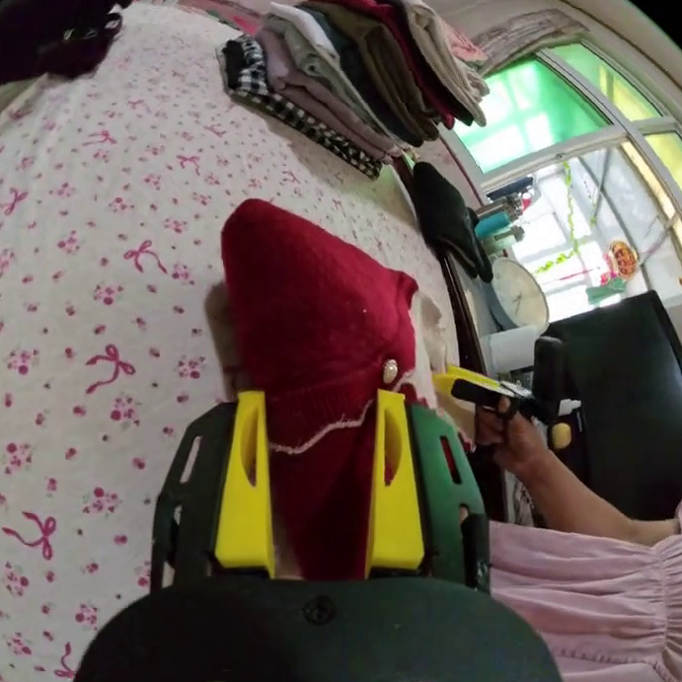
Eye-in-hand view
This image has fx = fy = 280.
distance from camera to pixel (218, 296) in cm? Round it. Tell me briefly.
24 centimetres or so.
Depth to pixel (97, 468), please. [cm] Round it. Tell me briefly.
Somewhere near 12 centimetres.
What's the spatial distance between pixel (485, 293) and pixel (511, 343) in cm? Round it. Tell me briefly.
34 centimetres or so.
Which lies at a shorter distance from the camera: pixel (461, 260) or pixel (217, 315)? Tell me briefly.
It's pixel (217, 315).
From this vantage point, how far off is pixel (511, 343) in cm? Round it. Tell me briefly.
Its depth is about 84 centimetres.
